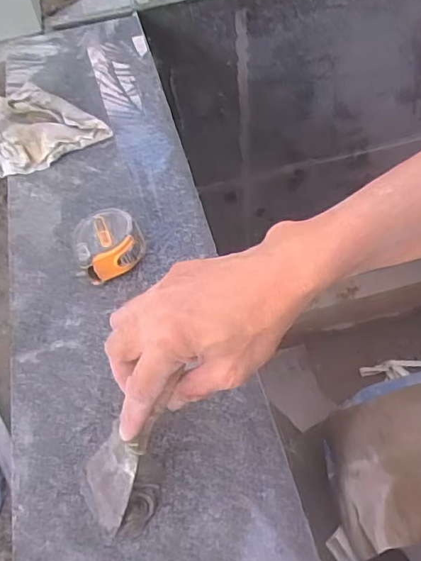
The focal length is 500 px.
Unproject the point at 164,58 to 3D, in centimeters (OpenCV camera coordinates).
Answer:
(-8.9, -43.0, 100.9)

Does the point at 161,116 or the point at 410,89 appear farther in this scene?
the point at 410,89

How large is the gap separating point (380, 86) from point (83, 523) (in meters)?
1.11

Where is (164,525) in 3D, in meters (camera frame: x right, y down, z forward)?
(-0.036, 0.190, 0.380)

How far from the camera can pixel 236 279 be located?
313 millimetres

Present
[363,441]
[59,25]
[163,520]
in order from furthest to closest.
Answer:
[363,441] > [59,25] > [163,520]

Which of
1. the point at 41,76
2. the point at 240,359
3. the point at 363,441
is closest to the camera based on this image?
the point at 240,359

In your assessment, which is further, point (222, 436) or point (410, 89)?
point (410, 89)

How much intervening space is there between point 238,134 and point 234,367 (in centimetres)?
93.7

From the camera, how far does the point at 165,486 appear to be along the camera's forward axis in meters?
0.40

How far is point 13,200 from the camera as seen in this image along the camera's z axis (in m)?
0.63

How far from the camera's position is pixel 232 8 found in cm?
96.6

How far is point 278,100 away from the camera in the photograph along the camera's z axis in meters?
1.14

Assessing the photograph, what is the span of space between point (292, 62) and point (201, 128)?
23.5 centimetres

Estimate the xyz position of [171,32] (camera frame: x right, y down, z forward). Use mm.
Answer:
(-71, -464, 976)

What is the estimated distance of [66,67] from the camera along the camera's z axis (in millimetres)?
828

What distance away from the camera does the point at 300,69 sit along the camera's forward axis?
42.78 inches

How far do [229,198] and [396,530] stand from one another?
945mm

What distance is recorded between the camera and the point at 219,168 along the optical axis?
121.9 centimetres

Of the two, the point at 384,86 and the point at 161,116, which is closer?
the point at 161,116

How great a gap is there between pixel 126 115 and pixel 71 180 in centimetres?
13.5

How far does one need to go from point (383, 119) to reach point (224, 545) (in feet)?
3.68

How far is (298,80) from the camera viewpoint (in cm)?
110.6
